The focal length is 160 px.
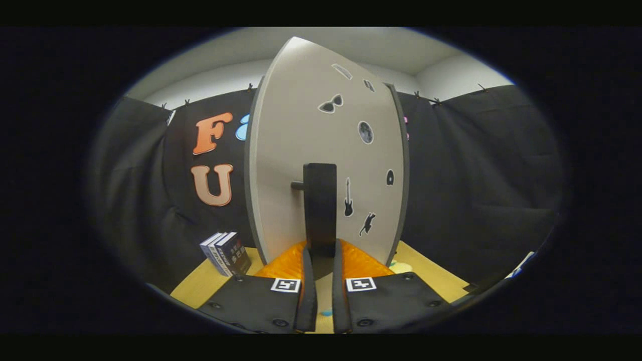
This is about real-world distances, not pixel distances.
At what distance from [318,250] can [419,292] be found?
0.09 metres

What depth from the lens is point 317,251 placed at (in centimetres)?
12.3

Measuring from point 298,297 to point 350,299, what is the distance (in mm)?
25

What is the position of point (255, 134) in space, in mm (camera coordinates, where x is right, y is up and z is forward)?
(-55, 48, 116)

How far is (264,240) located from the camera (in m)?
0.12

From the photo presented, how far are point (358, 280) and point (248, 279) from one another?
0.201 ft

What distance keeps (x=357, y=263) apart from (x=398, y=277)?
34 millimetres

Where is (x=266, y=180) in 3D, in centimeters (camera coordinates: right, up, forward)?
(-4.6, 0.6, 12.4)

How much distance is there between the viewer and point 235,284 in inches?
2.52

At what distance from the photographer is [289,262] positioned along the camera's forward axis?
4.05 inches

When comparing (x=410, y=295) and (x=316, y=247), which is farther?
(x=316, y=247)

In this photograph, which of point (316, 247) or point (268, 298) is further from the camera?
point (316, 247)

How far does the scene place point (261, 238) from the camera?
0.402 feet

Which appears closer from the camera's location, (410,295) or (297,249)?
(410,295)

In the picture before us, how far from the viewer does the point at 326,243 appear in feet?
0.41

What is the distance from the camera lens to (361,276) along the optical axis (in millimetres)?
84

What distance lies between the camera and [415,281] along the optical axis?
0.209ft

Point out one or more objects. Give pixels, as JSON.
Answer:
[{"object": "cabinet door", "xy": [301, 150]}, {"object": "wooden table", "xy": [210, 286]}]
